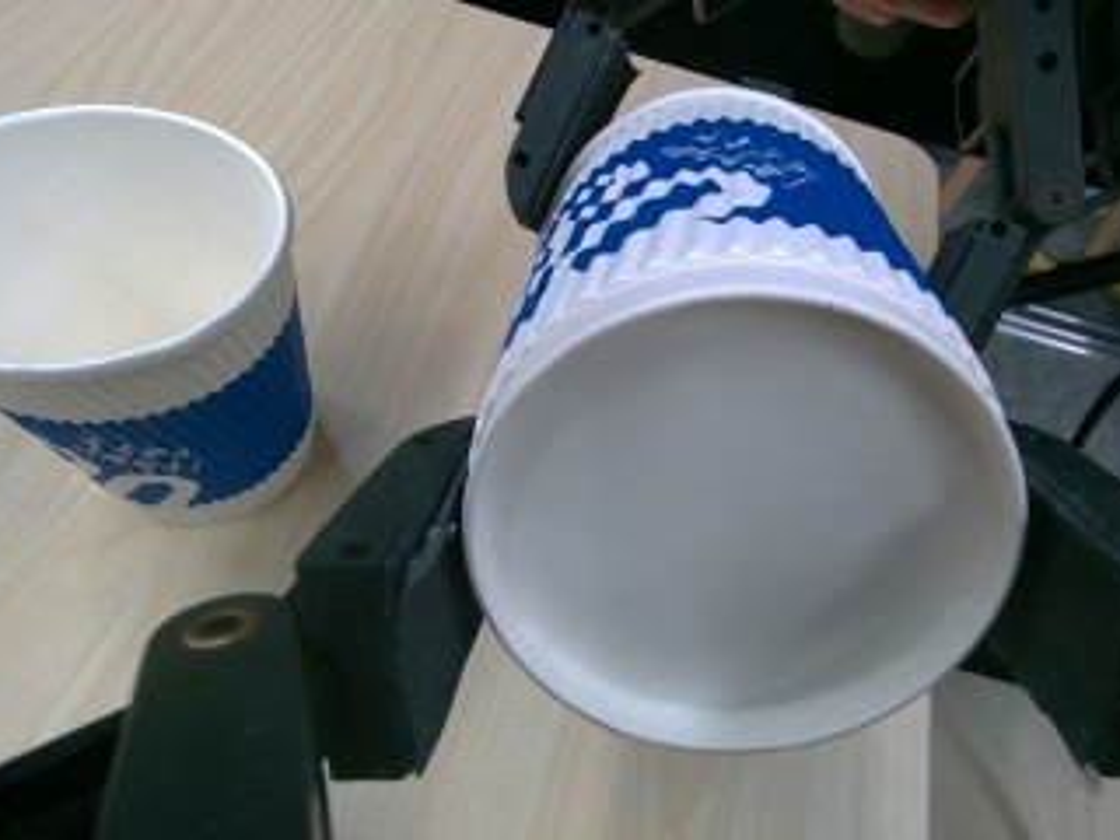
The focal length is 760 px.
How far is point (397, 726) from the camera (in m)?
0.070
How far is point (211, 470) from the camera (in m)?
0.192
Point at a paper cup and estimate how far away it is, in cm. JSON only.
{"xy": [106, 316], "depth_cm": 21.1}
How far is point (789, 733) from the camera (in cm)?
8.4
